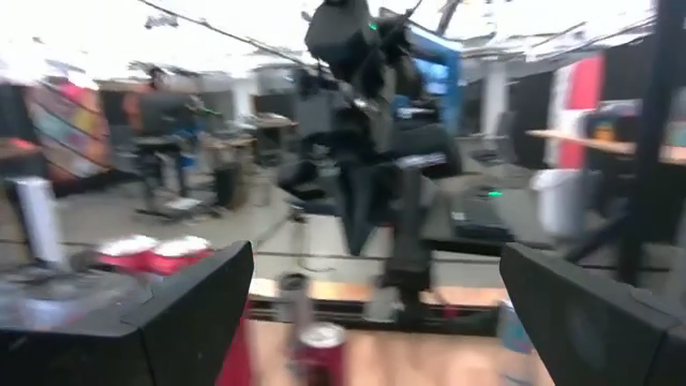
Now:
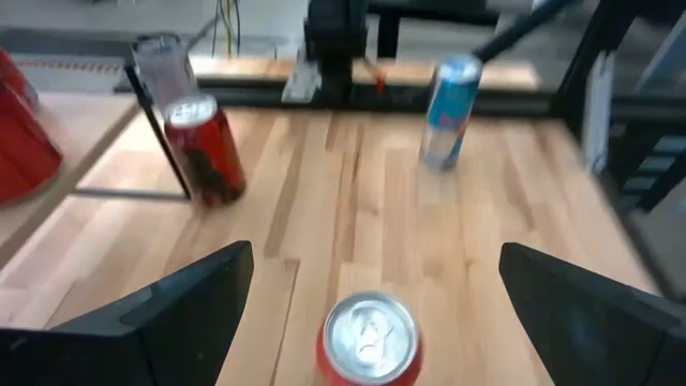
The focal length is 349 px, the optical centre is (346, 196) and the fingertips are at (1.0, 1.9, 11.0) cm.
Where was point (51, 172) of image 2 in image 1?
[250, 385]
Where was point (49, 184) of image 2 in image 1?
out of view
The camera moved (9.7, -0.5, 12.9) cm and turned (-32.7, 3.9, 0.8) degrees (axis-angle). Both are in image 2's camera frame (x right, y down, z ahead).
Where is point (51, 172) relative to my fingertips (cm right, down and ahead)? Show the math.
In image 1: (250, 385)
Lens distortion: small
Corrected for the turn = (250, 385) rotated by (32.7, -3.9, -0.8) degrees = (238, 173)
Shift in x = 238 - 51 = 187 px
Pixels from centre = 238 - 346 = -108 px
Depth = (focal length * move right - pixels from centre * move ahead) / shift = (349 * 9.7 - (-108) * 12.9) / 187 = (3385.3 - (-1393.2)) / 187 = 4778.5 / 187 = 25.6 cm
Right of the camera: about -21.9 cm
Down from the camera: about -1.8 cm
From the fingertips = (right, down, depth) - fingertips = (-21.9, -1.8, 25.6) - (1.0, 1.9, 11.0) = (-22.9, -3.7, 14.6) cm
Between the fingers? no
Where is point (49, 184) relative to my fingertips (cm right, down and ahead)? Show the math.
In image 1: out of view, so can't triangulate
Estimated depth: about 25.0 cm
Right of the camera: about -21.6 cm
Down from the camera: about -0.8 cm
From the fingertips = (right, down, depth) - fingertips = (-21.6, -0.8, 25.0) - (1.0, 1.9, 11.0) = (-22.6, -2.7, 14.0) cm
Between the fingers? no
